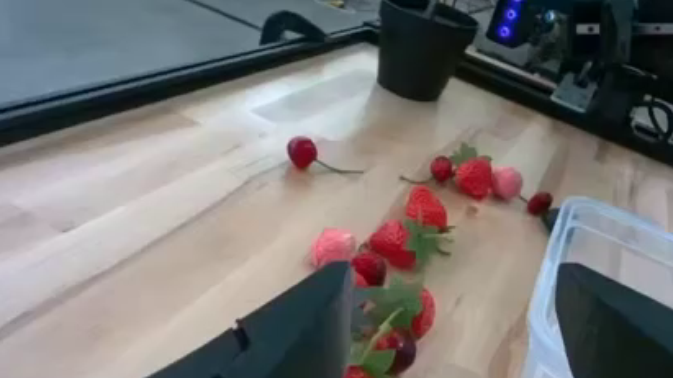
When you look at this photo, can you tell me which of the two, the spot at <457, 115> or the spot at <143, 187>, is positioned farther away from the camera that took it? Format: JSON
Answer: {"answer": "spot at <457, 115>"}
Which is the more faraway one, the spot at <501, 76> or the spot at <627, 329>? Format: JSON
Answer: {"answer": "spot at <501, 76>"}
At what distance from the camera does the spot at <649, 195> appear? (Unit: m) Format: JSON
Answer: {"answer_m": 0.507}
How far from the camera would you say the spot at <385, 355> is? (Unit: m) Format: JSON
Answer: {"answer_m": 0.252}
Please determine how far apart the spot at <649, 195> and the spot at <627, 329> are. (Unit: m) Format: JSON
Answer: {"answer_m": 0.516}
